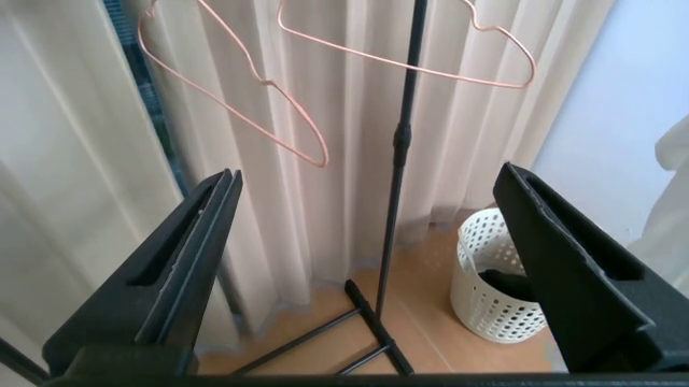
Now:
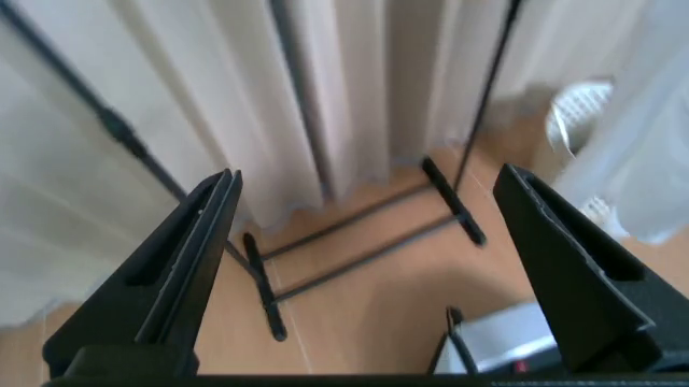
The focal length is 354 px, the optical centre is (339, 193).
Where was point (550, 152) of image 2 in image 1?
[463, 275]
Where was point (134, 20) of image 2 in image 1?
out of view
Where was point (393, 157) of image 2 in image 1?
[314, 283]
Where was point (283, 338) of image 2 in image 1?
out of view
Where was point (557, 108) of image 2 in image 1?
[465, 227]
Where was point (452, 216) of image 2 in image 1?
[378, 346]
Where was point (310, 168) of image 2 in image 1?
[216, 306]
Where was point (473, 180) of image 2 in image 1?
[396, 303]
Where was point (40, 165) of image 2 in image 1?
out of view
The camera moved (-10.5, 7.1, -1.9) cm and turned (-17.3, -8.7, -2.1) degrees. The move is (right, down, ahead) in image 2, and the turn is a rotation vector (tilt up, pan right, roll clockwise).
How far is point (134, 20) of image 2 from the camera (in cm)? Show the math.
In image 1: out of view, so can't triangulate
Depth ≈ 60.6 cm
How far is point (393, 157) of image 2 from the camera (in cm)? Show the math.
In image 1: (314, 283)
Lens distortion: small
With the camera's turn undone = (314, 283) rotated by (17.3, 8.7, 2.1) degrees = (367, 174)
Disparity in x = 367 − 393 = -26 px
Pixels from centre = 367 − 339 = 28 px
Depth = (focal length × move right − pixels from centre × move ahead) / disparity = (354 × (-10.5) − 28 × (-1.9)) / (-26) = (-3717 − (-53.2)) / (-26) = -3663.8 / (-26) = 140.9 cm
